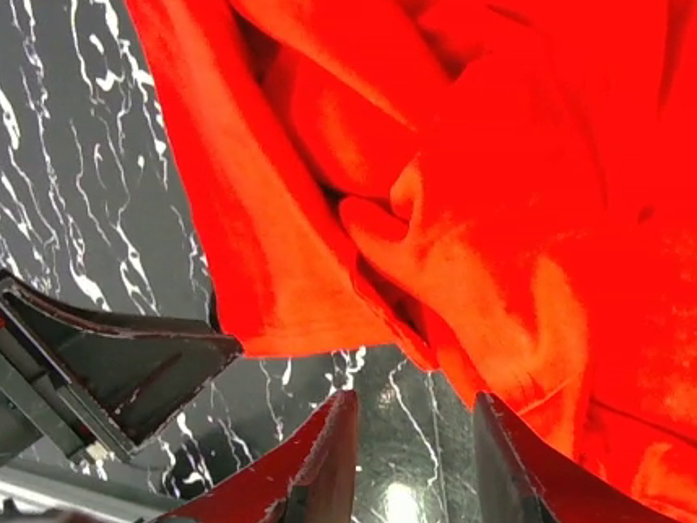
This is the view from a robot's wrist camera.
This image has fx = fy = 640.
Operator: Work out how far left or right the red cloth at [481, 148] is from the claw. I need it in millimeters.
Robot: 26 mm to the right.
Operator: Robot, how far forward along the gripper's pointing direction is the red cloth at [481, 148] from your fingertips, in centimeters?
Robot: Approx. 12.9 cm.
